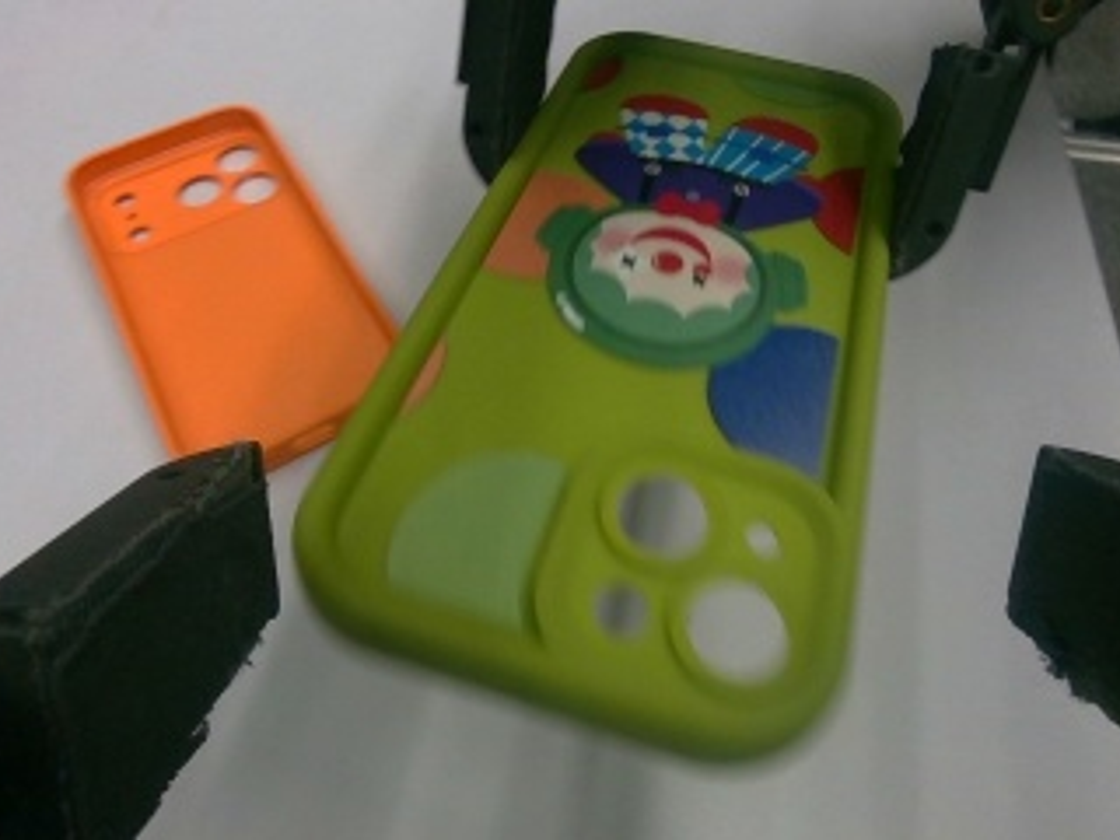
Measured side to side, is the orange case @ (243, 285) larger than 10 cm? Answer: No
